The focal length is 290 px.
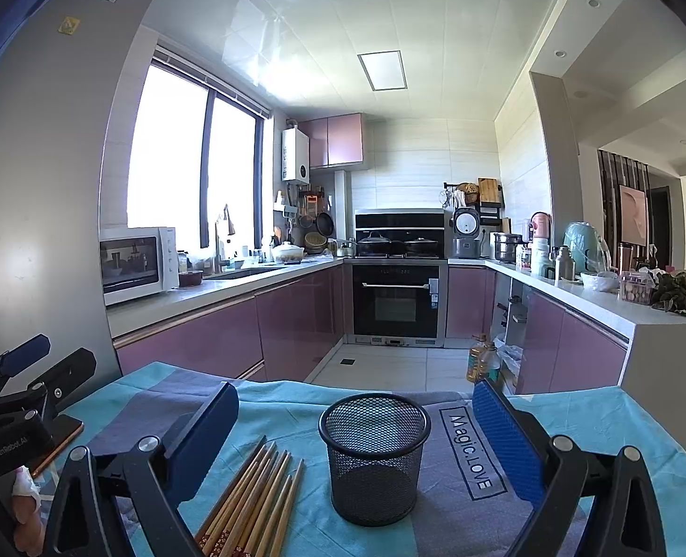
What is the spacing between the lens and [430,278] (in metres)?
2.31

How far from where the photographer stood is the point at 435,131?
8.563ft

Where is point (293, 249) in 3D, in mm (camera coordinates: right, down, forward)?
(-376, -222, 2159)

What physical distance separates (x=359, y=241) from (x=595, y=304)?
7.331ft

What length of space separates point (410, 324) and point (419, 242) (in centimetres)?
72.2

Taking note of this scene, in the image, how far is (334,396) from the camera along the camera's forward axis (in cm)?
38.5

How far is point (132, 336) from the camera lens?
593mm

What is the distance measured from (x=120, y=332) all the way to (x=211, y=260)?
1.06 m

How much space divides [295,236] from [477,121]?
225.1 cm

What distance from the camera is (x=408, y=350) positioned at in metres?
2.36

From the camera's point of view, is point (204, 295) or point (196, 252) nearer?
point (204, 295)

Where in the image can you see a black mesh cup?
(374, 458)

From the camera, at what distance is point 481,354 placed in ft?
5.29

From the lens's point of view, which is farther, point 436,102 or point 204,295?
point 436,102

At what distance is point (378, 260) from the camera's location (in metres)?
2.41

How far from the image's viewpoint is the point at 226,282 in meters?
1.19

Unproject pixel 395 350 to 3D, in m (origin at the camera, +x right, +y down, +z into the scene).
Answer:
(0.446, 0.611, 2.368)

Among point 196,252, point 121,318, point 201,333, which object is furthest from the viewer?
point 196,252
